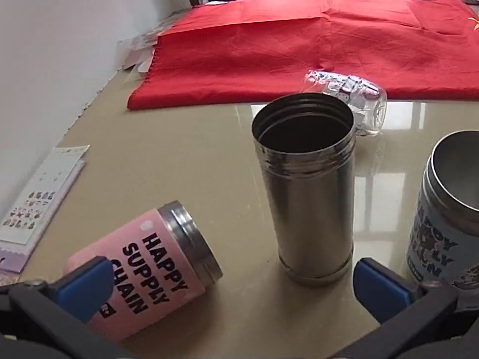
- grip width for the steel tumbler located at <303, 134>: 2.2 in.
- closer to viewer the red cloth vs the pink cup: The pink cup.
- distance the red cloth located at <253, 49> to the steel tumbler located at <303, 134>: 15.7 in.
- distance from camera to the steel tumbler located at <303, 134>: 9.4 in.
